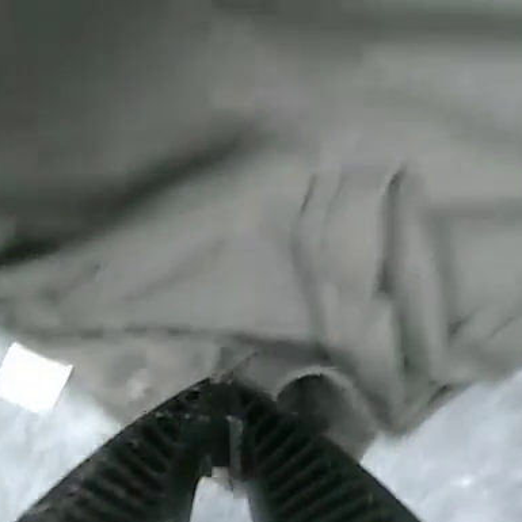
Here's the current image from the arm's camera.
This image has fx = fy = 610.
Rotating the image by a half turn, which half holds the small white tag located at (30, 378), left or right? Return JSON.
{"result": "right"}
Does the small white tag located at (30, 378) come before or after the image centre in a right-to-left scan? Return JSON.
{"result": "after"}
